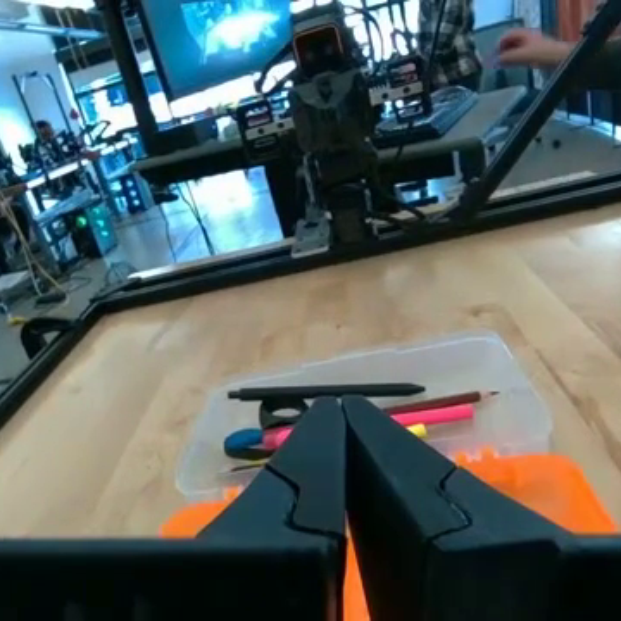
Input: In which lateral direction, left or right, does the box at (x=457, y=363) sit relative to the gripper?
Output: right
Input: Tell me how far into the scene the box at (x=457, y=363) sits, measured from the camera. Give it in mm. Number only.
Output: 418
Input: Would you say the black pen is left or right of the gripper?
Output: left
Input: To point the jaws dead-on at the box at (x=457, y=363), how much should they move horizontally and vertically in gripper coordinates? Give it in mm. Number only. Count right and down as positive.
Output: (119, 120)
